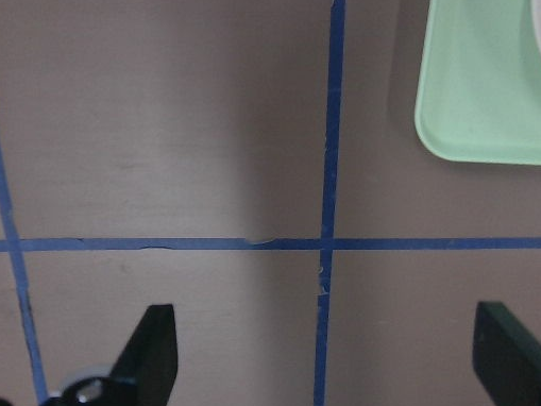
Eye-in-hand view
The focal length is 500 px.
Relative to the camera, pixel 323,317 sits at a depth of 41.5 centimeters.
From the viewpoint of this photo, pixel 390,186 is 37.7 centimeters away.
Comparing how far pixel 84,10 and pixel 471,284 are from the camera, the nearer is pixel 84,10.
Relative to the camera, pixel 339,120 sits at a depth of 35.8 centimeters.
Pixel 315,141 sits 36.3 centimeters from the camera.
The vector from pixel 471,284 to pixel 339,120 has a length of 18.0 centimeters.
